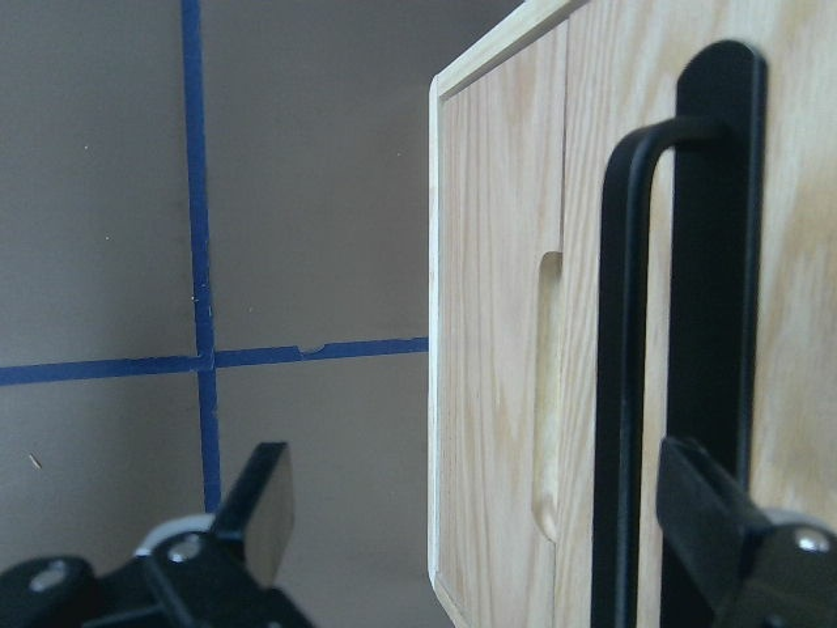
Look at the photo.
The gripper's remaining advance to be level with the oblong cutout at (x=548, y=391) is 10.6 cm.
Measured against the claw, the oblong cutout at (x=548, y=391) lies right.
